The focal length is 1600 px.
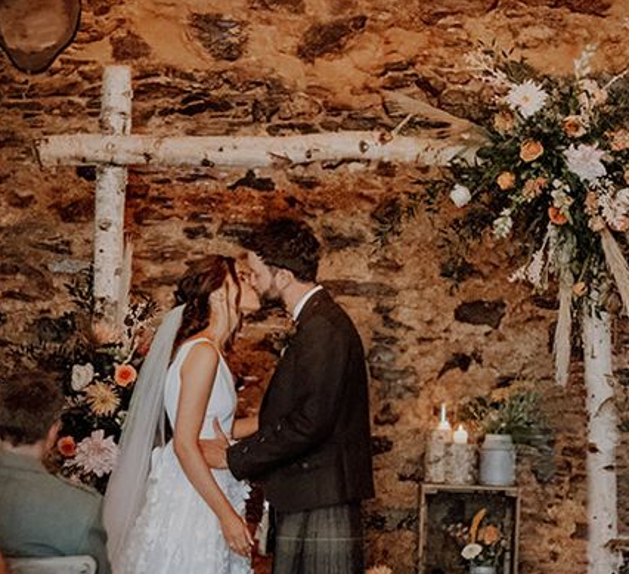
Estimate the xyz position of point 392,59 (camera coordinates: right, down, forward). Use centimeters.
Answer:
(35, -104, 735)

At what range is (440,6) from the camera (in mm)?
7330

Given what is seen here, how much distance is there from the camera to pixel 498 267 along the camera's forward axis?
23.6 feet

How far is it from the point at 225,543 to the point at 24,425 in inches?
58.2

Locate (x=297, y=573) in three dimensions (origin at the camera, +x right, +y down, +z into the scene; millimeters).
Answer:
(-55, 928, 5188)

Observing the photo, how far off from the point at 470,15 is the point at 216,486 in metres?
2.97

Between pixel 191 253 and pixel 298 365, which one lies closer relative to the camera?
pixel 298 365

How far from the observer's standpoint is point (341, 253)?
7.32 m

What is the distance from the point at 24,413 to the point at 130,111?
327 centimetres

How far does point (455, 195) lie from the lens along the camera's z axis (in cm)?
603

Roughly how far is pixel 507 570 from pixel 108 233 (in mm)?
2194

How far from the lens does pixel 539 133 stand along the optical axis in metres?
5.95

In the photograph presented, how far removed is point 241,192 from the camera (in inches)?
293

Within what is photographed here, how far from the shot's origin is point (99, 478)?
19.6 ft

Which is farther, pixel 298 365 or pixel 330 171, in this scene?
pixel 330 171

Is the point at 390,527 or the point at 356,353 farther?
the point at 390,527

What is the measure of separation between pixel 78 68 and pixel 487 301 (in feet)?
7.16

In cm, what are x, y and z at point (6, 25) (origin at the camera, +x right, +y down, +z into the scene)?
(-142, -121, 755)

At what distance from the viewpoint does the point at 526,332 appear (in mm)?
7157

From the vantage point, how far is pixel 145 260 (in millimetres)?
7457

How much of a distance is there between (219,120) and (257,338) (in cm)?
102
